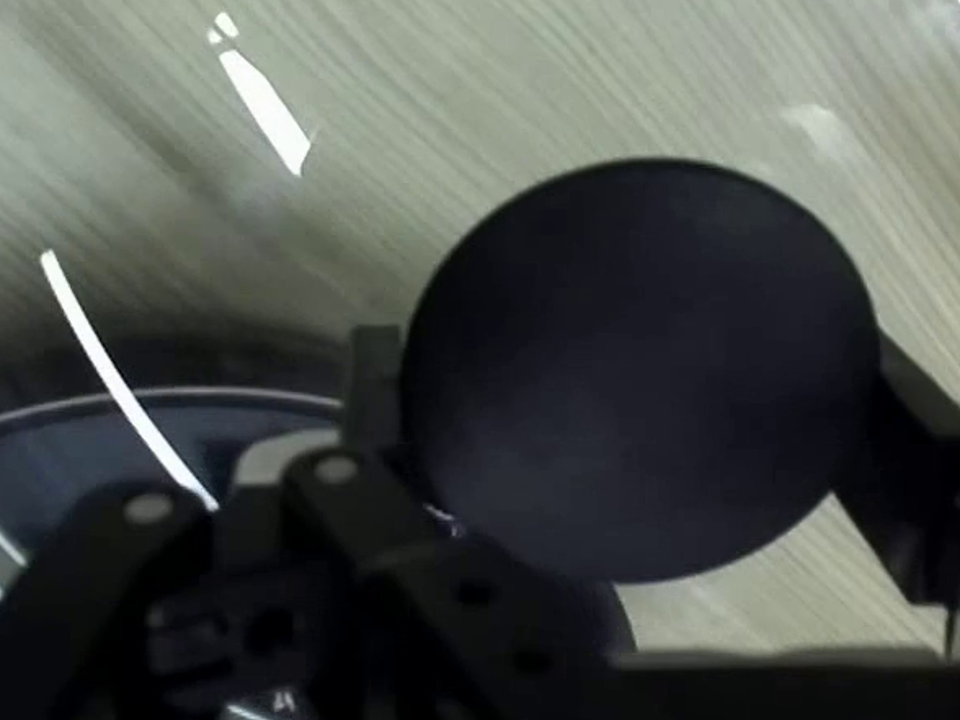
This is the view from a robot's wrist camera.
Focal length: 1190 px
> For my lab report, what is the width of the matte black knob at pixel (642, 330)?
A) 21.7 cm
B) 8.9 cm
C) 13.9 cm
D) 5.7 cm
D
